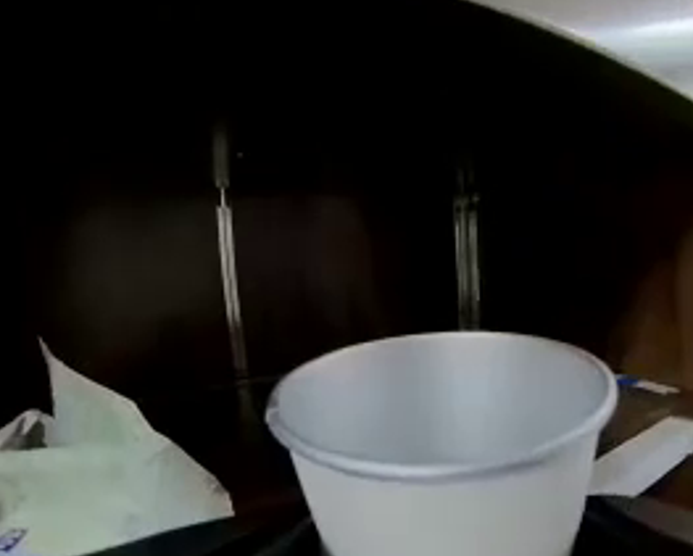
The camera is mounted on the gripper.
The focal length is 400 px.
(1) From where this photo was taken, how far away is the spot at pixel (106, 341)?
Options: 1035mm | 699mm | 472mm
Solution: 472mm
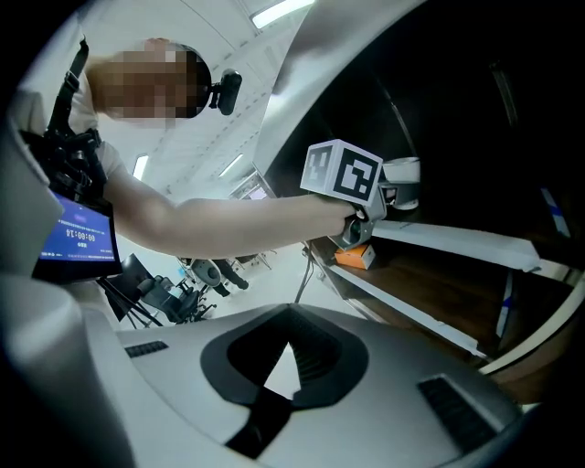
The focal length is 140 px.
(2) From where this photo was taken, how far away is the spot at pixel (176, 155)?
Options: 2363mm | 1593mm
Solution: 2363mm
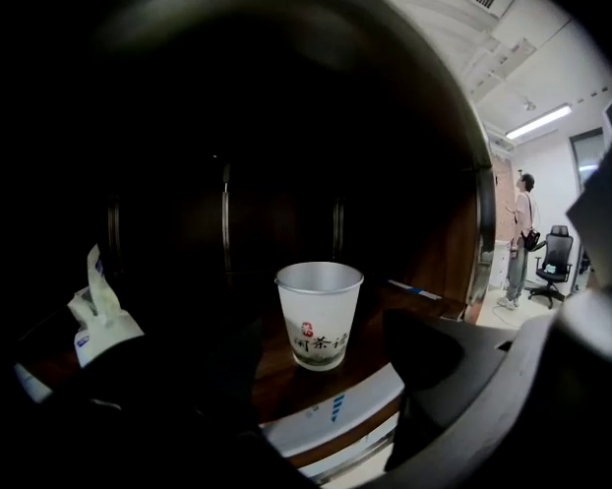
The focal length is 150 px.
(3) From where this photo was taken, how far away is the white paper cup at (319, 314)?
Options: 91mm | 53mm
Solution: 91mm
